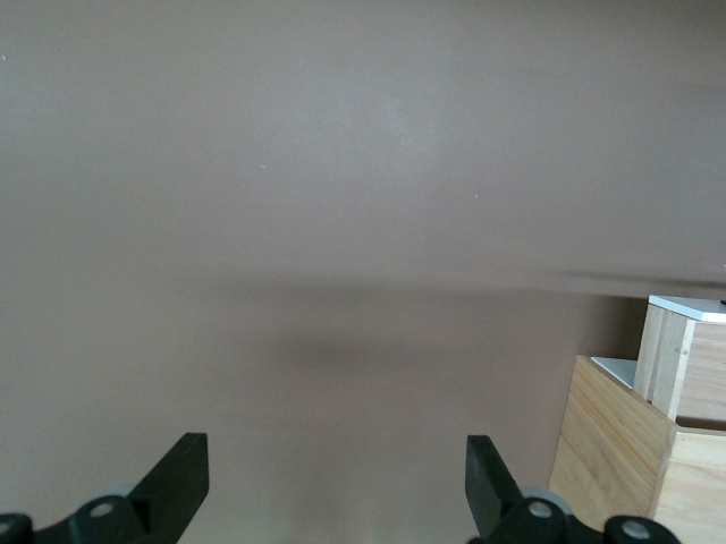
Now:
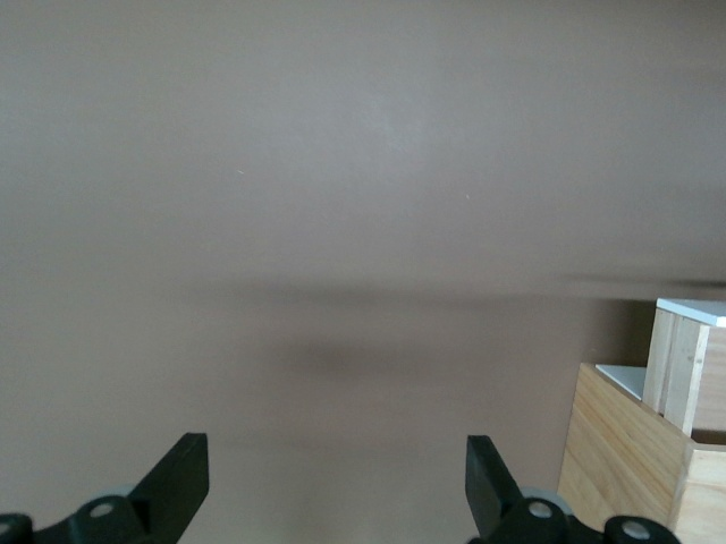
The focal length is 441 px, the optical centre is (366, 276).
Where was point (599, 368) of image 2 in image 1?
[594, 360]
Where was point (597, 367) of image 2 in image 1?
[592, 359]
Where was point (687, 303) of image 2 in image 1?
[677, 299]
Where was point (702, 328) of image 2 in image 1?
[689, 322]
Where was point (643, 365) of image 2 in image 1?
[635, 357]
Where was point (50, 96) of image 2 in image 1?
[85, 91]
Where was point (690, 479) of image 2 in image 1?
[672, 459]
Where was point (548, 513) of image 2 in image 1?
on the gripper
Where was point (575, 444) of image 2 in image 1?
[569, 430]
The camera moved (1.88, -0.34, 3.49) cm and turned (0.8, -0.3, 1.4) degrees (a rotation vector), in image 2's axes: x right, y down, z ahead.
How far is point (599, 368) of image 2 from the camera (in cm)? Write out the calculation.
Match in image 1: (594, 360)
Lens distortion: small
Corrected for the turn = (594, 360) rotated by (-0.8, 0.3, -1.4) degrees = (600, 361)
Disparity in y = 361 − 368 = -7 px, too small to triangulate
Depth ≈ 55.8 cm
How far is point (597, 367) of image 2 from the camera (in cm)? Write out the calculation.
Match in image 1: (592, 359)
Lens distortion: small
Corrected for the turn = (592, 359) rotated by (-0.8, 0.3, -1.4) degrees = (598, 360)
Disparity in y = 360 − 367 = -7 px, too small to triangulate
Depth ≈ 56.3 cm
